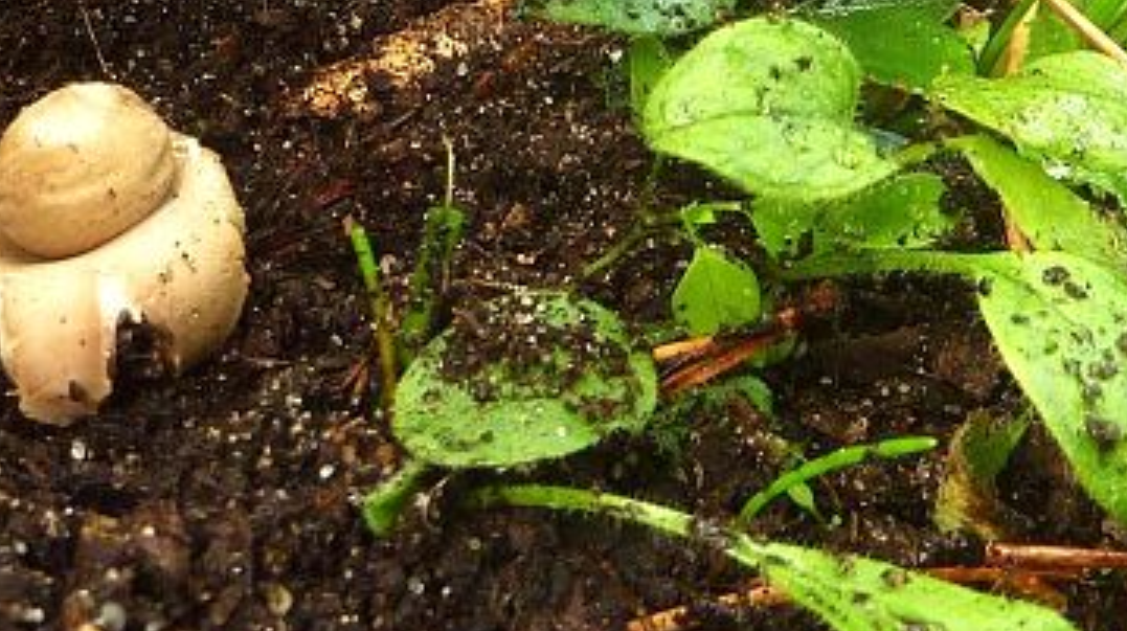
Checking: how far is the beige fungus cap near (98, 246) from my camera right now, in centimetres? Roughly is fine.
41 centimeters
How far into the scene is point (171, 466), counting from the camera, in centimetres? Roughly is fine.
39 centimeters
how far is the beige fungus cap near (98, 246) from point (437, 412) in real life
(in centimetres) Roughly is fine.
6 centimeters
Compute the depth of point (193, 368) in camera coordinates. (in centimetres) Roughly is fine.
41 centimeters
Can you tell if point (437, 412) is more than 90 centimeters away from the camera?
No
At what distance from the camera does point (726, 211) appear, in centimetres? Roughly is fine.
43 centimeters
Tell me how far it is between point (171, 466) and point (726, 211). (in centimetres) Roughly is fine.
10 centimeters
